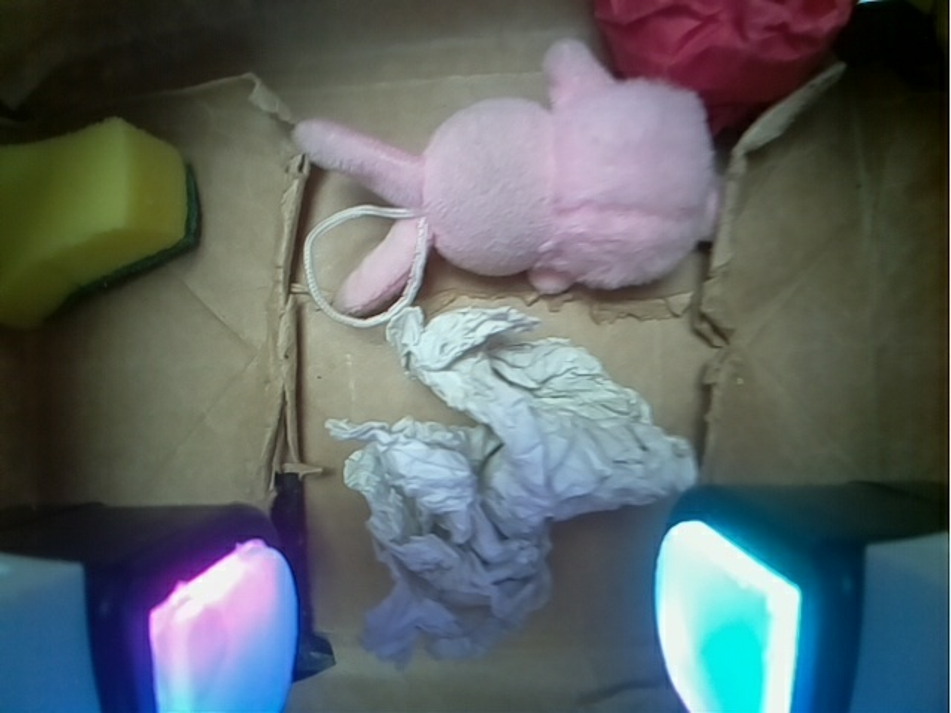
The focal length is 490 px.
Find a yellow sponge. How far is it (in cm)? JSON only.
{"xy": [83, 214], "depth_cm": 10.6}
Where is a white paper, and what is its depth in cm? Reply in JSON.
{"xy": [498, 467], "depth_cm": 9.1}
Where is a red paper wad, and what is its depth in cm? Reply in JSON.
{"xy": [715, 43], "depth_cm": 8.6}
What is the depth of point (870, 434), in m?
0.12
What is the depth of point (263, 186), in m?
0.13
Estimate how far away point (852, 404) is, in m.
0.12
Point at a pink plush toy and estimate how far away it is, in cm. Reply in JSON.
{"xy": [571, 193], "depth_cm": 9.5}
